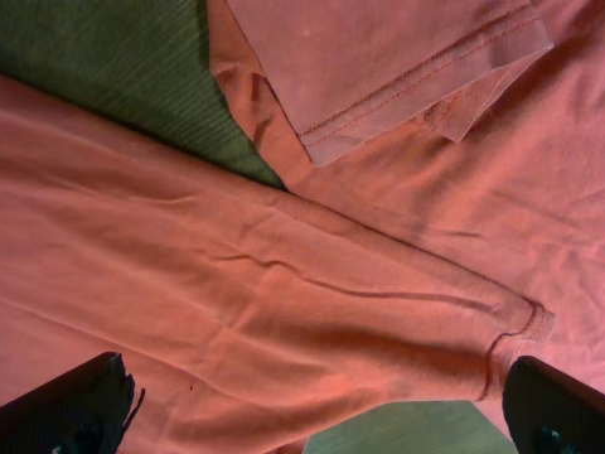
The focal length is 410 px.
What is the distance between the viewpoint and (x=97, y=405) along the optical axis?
0.08m

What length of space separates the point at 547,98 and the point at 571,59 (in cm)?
1.8

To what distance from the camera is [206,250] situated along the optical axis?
222 millimetres

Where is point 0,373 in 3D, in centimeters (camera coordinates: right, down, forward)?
(-19.4, 9.4, 26.7)

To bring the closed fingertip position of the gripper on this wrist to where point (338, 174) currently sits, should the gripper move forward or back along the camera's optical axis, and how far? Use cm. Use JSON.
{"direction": "forward", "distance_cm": 10.6}

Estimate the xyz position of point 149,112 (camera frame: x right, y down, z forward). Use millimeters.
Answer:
(-73, -54, 197)

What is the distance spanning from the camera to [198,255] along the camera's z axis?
22.4cm

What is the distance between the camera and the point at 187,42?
183 mm

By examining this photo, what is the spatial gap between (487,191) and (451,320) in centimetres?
7.7

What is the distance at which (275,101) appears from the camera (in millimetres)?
185

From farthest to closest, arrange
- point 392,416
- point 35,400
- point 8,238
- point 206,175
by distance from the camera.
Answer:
point 392,416 > point 8,238 > point 206,175 > point 35,400

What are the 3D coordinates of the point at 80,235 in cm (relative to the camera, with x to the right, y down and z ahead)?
(-12.0, 0.4, 22.4)

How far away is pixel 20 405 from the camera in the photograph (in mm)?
68

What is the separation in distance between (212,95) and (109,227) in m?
0.09

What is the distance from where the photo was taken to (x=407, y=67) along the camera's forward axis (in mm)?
175

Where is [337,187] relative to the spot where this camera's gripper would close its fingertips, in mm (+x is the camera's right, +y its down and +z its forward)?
(14, -54, 109)

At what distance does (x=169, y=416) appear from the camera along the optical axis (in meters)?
0.27

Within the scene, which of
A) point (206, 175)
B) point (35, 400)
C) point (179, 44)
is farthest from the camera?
point (206, 175)

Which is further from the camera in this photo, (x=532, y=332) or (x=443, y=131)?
(x=532, y=332)

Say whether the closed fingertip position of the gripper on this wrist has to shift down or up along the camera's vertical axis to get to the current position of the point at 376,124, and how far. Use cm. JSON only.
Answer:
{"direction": "up", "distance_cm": 8.1}

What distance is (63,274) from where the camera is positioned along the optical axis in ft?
0.77

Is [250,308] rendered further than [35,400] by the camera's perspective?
Yes

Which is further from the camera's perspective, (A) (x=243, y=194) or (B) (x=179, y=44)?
(A) (x=243, y=194)

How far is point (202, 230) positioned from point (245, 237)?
0.075 ft

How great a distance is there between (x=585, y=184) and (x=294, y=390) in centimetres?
19.7

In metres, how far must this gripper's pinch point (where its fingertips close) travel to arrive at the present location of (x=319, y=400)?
0.18

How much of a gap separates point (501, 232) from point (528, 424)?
14.1 cm
